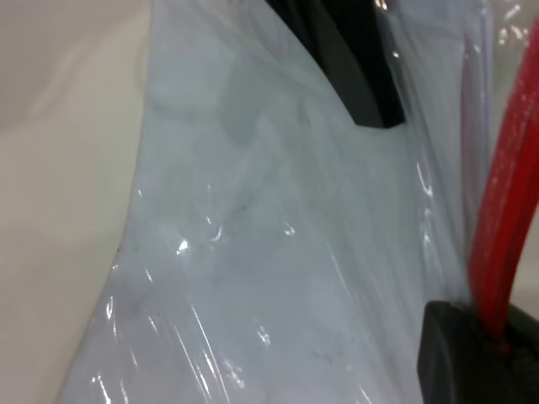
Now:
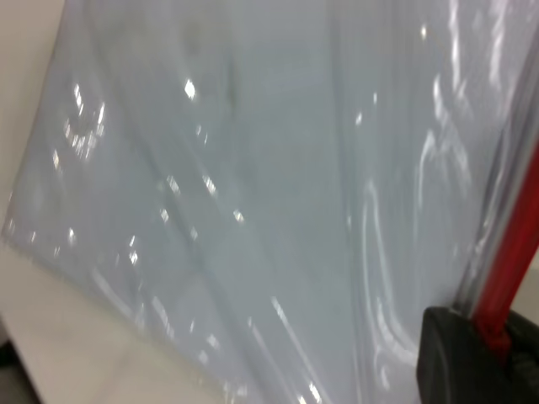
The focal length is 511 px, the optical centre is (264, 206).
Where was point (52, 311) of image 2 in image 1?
out of view
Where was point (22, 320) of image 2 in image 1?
out of view
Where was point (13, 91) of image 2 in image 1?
[29, 307]
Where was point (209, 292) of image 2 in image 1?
out of view
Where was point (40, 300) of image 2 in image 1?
out of view
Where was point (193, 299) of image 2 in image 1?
out of view
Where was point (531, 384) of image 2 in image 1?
on the gripper
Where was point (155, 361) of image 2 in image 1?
out of view
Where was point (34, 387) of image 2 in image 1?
out of view
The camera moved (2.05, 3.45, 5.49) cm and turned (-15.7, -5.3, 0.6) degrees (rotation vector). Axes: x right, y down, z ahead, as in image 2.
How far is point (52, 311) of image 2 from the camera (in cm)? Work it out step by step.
In image 1: out of view, so can't triangulate
Depth by eye ≈ 26.4 cm
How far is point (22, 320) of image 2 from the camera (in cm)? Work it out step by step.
In image 1: out of view, so can't triangulate
Depth by eye ≈ 27.3 cm
